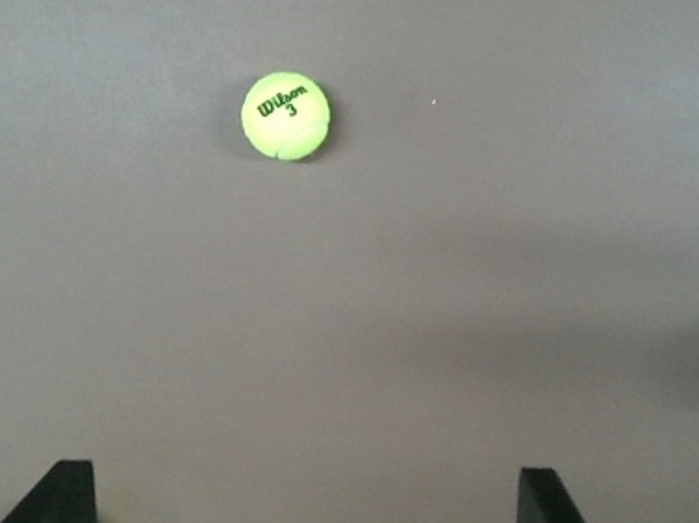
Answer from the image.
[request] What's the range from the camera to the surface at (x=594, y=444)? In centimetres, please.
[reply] around 65.2 centimeters
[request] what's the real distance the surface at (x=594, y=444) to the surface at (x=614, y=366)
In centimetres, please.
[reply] around 7.4 centimeters
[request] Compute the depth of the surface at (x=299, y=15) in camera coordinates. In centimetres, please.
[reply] around 58.5 centimeters
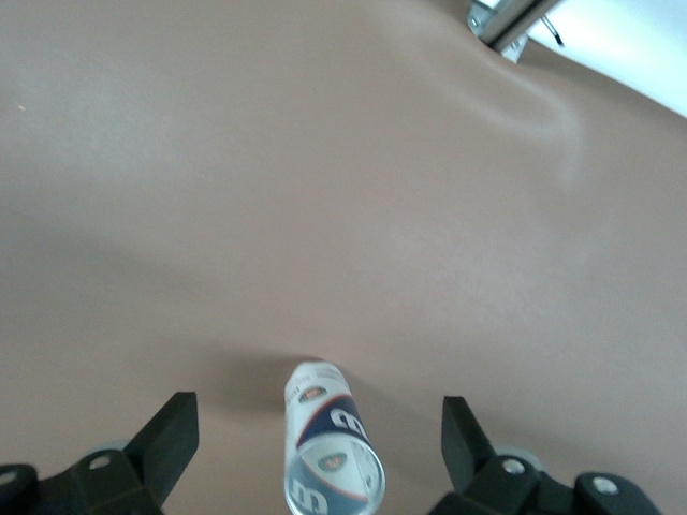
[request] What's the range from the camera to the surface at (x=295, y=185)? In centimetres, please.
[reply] around 49.4 centimeters
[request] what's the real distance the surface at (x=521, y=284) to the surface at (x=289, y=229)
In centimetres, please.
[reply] around 30.7 centimeters
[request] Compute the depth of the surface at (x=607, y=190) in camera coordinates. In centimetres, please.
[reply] around 54.9 centimeters
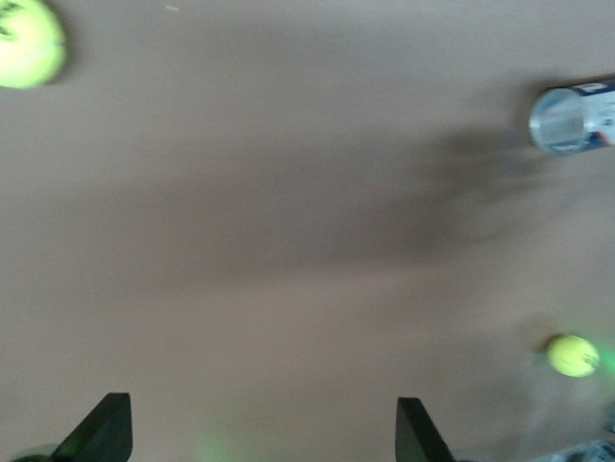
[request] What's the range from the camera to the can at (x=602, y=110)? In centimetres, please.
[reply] around 50.1 centimeters
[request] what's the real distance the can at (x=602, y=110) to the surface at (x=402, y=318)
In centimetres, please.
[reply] around 33.9 centimeters
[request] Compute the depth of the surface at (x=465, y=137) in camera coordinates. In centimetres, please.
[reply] around 53.2 centimeters
